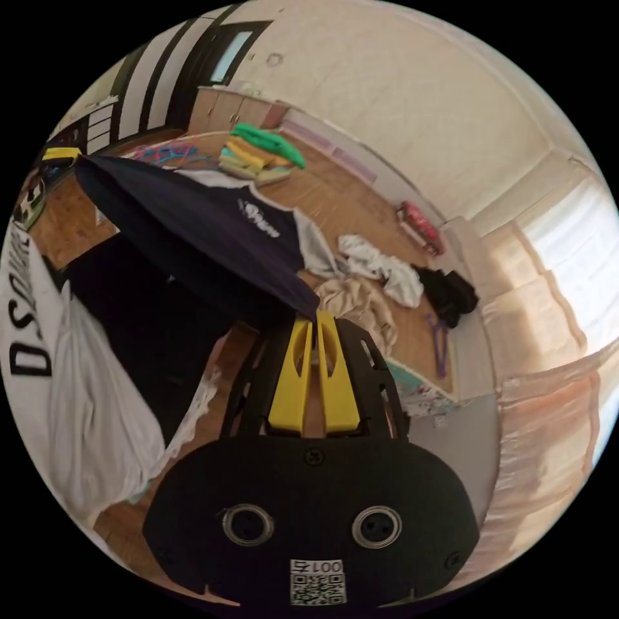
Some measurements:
Q1. What's the range from the camera to pixel <406, 310>? Roughly is fine. Write numbers in words.
A1. eighty-one centimetres

Q2. How far away from the viewer does pixel <364, 220> sit? Roughly is fine. Write numbers in words.
A2. one hundred six centimetres

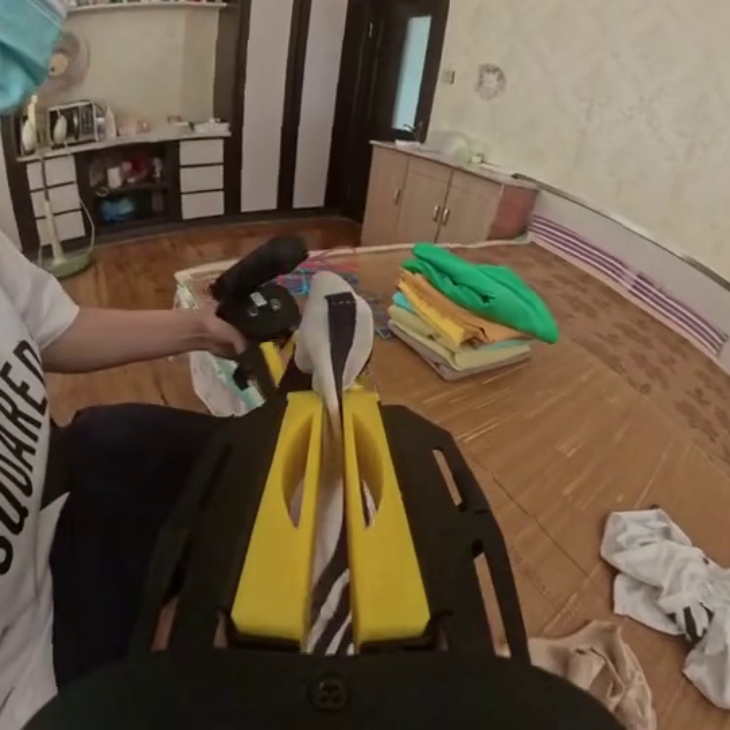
Q3. What's the range from the camera to pixel <431, 152>? Roughly is fine. Write numbers in words.
A3. two hundred twenty centimetres

Q4. How far away from the viewer does pixel <573, 612> sit? Roughly is fine. Write numbers in words.
A4. forty-four centimetres

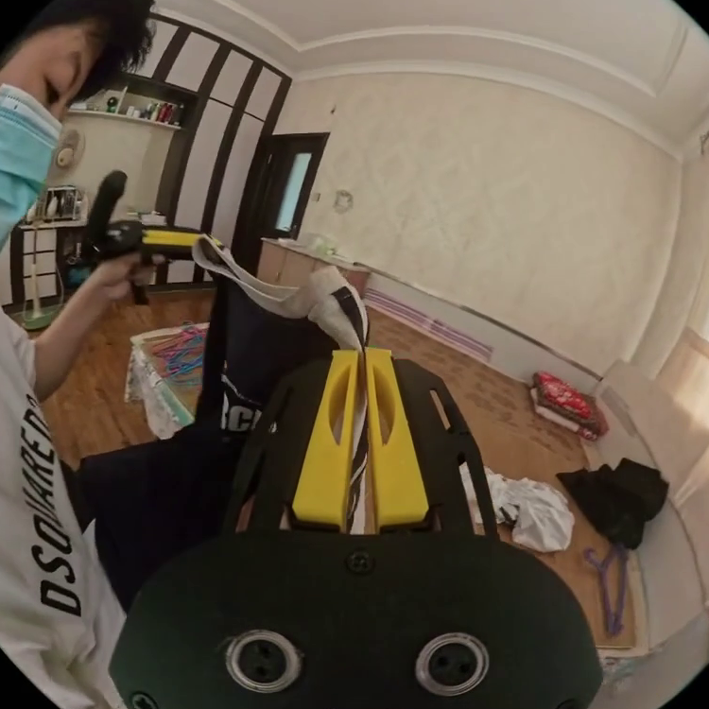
Q5. What's the range from the camera to pixel <510, 255>? Roughly is fine. Write numbers in words.
A5. one hundred seventy-seven centimetres

Q6. How far away from the viewer does pixel <217, 203> sit? Roughly is fine. Write numbers in words.
A6. two hundred sixty-three centimetres

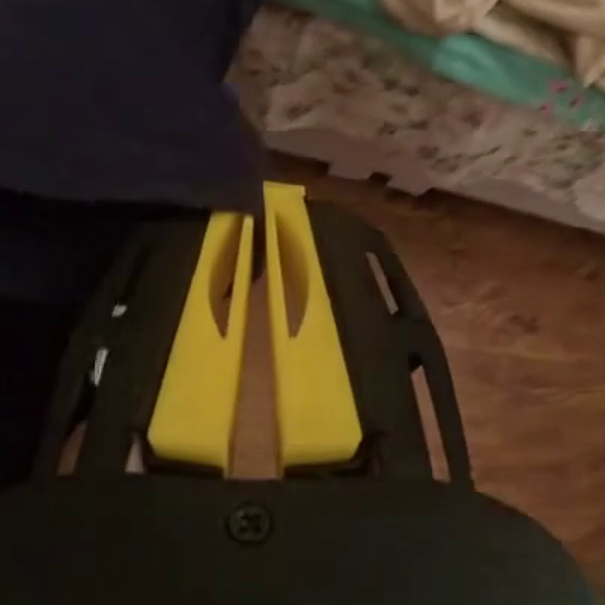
Q7. What's the range from the camera to pixel <479, 56>? Roughly is fine. Write numbers in words.
A7. thirty-two centimetres

Q8. How far away from the viewer does pixel <413, 79> sit? Roughly is fine. Write numbers in words.
A8. thirty-seven centimetres

